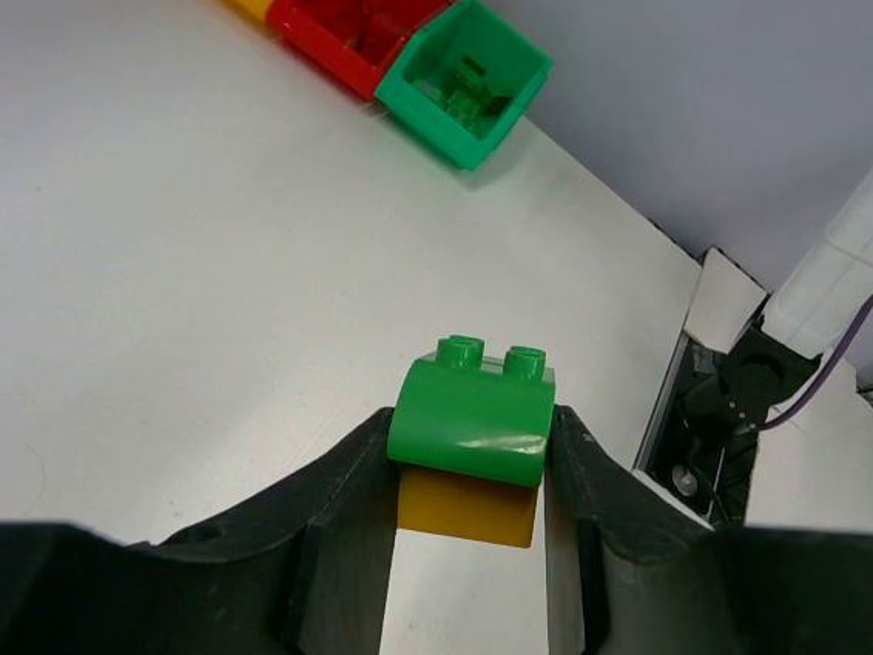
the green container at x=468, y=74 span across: 12.5 cm
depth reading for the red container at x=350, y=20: 60.5 cm
